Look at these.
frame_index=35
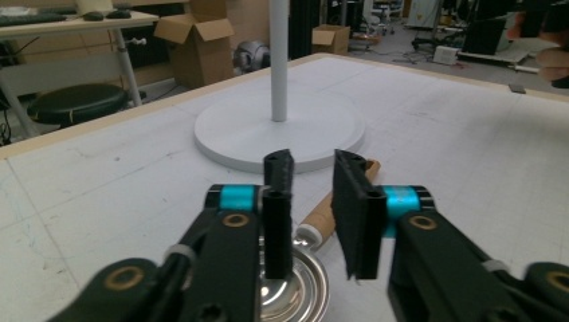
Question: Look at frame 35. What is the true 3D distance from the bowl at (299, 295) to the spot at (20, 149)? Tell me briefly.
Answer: About 14.1 inches.

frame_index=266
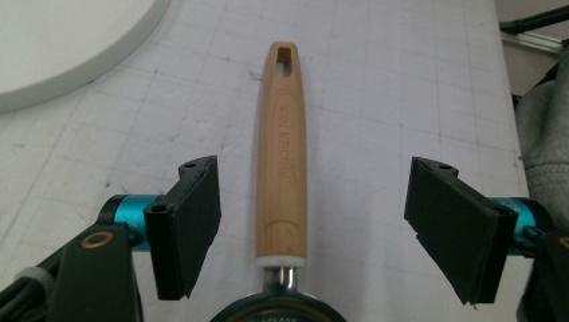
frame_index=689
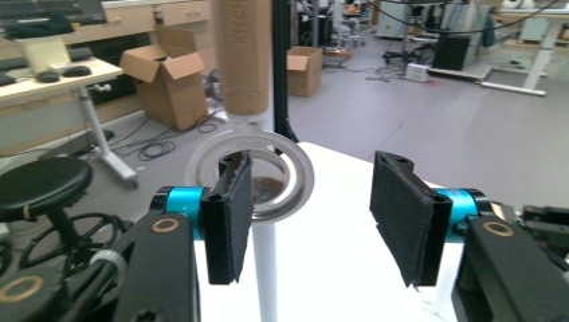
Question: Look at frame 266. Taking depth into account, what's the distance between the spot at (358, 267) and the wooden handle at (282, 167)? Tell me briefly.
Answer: 2.3 inches

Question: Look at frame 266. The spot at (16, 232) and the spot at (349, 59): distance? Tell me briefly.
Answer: It comes to 7.5 inches.

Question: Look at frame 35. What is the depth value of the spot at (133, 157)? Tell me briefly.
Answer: The depth is 12.3 inches.

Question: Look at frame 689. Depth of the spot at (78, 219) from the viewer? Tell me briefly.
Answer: 48.3 inches.

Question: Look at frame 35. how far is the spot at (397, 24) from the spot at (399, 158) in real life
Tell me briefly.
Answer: Approximately 222.9 inches.

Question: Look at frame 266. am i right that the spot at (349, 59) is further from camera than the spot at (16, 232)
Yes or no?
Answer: Yes.

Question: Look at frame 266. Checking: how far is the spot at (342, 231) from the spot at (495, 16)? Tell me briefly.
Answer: My estimate is 8.2 inches.

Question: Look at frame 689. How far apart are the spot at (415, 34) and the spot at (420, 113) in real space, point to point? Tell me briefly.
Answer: Just about 97.4 inches.

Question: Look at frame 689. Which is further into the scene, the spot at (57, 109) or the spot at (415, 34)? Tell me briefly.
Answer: I'd go with the spot at (415, 34).

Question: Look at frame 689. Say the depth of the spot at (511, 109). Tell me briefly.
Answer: Approximately 95.9 inches.

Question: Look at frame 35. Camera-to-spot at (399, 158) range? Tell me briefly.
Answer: About 12.1 inches.

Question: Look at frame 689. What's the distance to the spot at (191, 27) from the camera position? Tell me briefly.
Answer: It's roughly 102.4 inches from the lens.

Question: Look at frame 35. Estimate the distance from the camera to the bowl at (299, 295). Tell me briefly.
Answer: Around 6.8 inches.

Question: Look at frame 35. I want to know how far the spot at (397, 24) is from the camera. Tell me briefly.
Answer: Depth: 200.3 inches.

